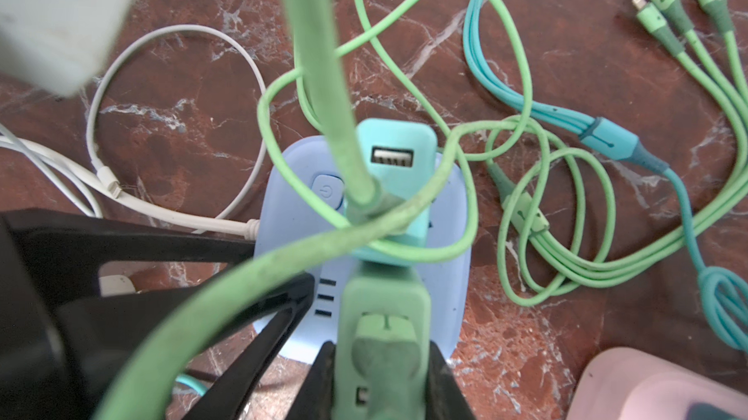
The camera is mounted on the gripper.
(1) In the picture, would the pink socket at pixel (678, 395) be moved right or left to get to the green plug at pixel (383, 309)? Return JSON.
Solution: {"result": "left"}
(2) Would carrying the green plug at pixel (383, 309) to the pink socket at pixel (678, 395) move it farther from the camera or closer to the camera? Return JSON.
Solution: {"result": "farther"}
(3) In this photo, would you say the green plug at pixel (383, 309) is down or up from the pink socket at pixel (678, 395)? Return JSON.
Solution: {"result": "up"}
